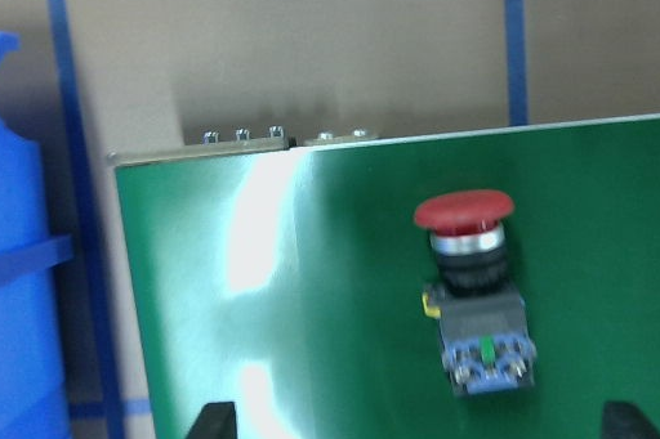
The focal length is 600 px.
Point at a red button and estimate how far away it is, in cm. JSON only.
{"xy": [462, 213], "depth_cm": 24.3}
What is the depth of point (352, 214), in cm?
26.2
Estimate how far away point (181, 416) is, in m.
0.27
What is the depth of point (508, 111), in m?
0.33
